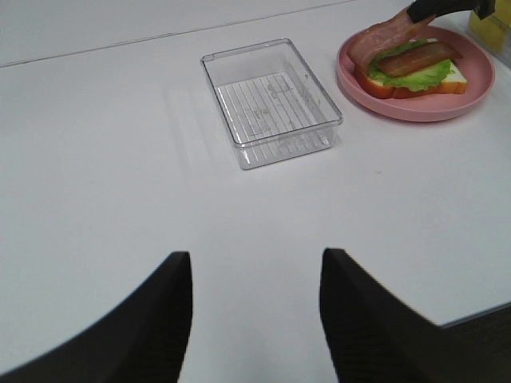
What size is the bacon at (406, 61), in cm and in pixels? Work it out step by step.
Actual size ≈ 10.7 cm
Edges: (380, 70), (451, 47)
Apparent size = √((451 - 380)² + (70 - 47)²) = 75 px
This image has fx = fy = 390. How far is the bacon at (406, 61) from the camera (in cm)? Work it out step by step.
Depth = focal length · actual size / apparent size = 390 · 10.7 / 75 = 55.6 cm
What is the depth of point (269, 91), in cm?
57.4
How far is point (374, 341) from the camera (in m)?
0.076
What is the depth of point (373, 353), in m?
0.077
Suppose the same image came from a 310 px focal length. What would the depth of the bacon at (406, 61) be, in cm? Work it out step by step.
Depth = focal length · actual size / apparent size = 310 · 10.7 / 75 = 44.2 cm
